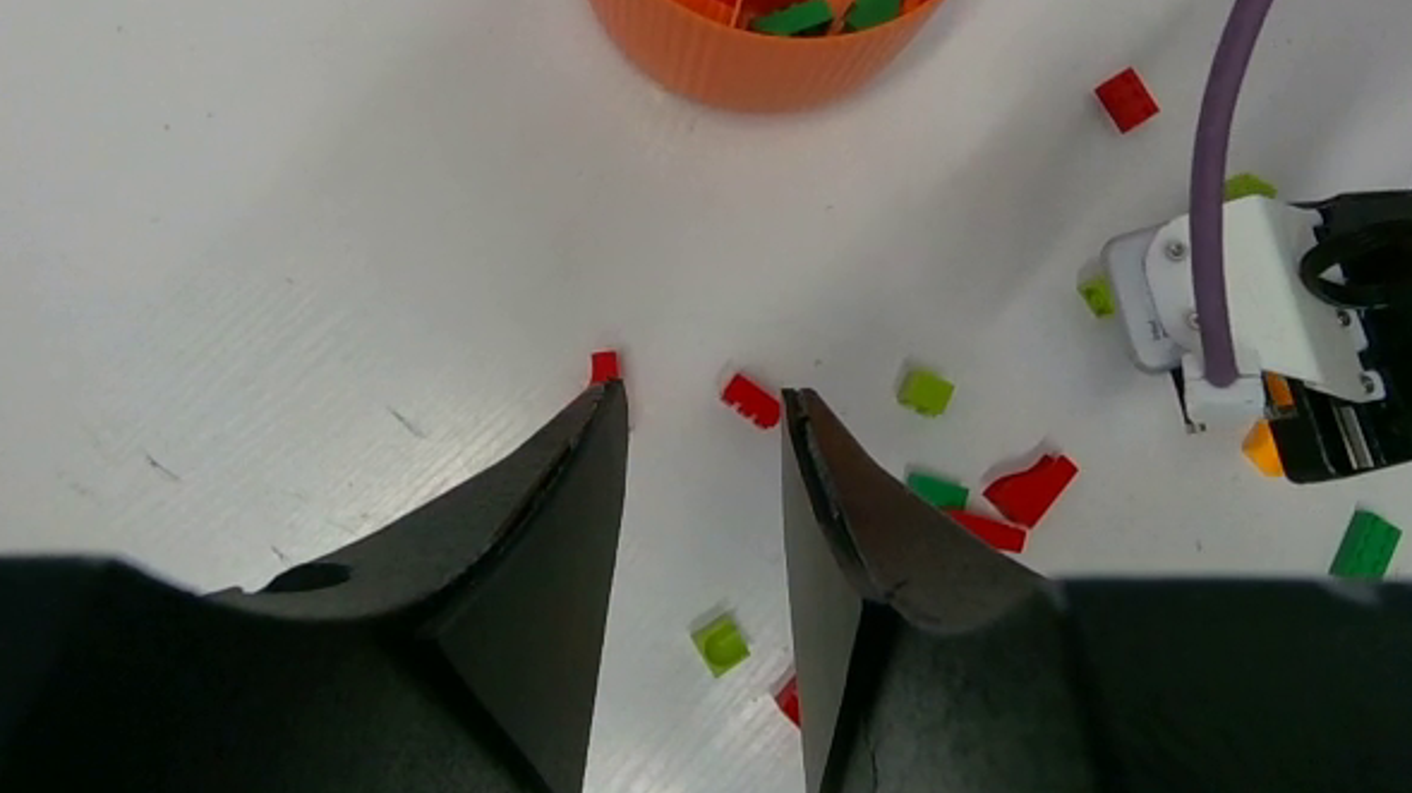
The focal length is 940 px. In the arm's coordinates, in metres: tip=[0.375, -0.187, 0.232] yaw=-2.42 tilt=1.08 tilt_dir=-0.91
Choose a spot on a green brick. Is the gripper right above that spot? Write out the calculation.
Green brick: pixel (1367, 549)
Going straight down, the gripper lands at: (655, 444)
Offset right in the picture ≈ 0.301 m
Offset up in the picture ≈ -0.039 m
Picture right, in the arm's axes = (cos(yaw), sin(yaw)) = (cos(-2.42), sin(-2.42)) = (-0.751, -0.661)
Picture up, in the arm's axes = (-sin(yaw), cos(yaw)) = (0.661, -0.751)
Move = offset right × picture right + offset up × picture up = 0.301 × (-0.751, -0.661) + (-0.039) × (0.661, -0.751) = (-0.252, -0.170) m
Target = tip + move = (0.375, -0.187) + (-0.252, -0.170) = (0.123, -0.357) m
Length of the move = √((-0.252)² + (-0.170)²) = 0.304 m
Lined up (within 0.02 m)? 0.304 ≥ 0.02, so no
